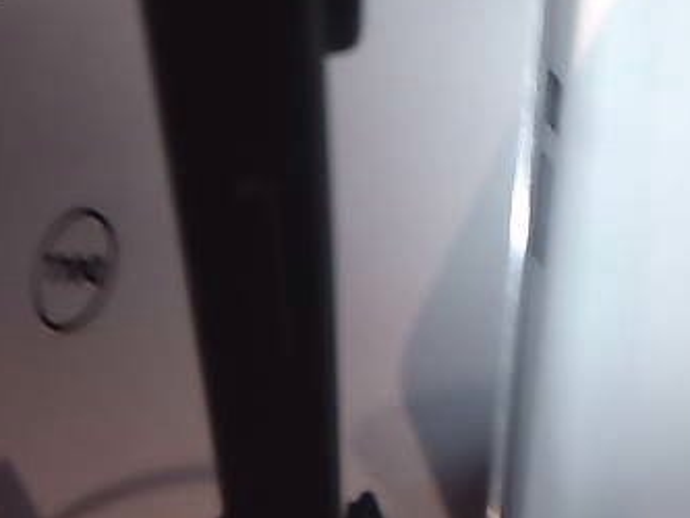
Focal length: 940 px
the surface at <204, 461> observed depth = 26 cm
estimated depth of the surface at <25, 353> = 32 cm
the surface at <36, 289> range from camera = 32 cm
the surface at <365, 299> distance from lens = 24 cm
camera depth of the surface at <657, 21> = 22 cm
